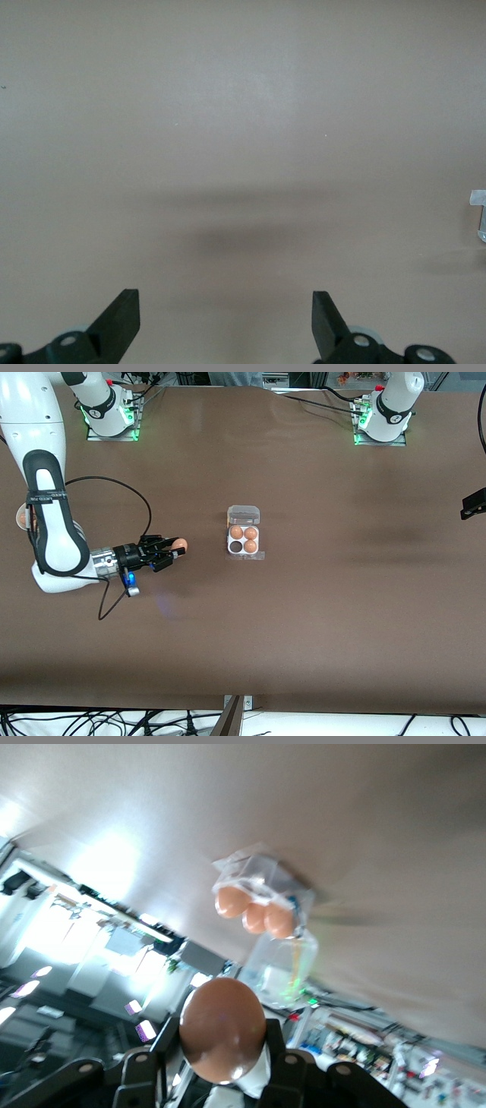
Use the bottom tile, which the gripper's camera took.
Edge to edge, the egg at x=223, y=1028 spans 47 mm.
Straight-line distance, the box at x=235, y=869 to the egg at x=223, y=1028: 211 mm.
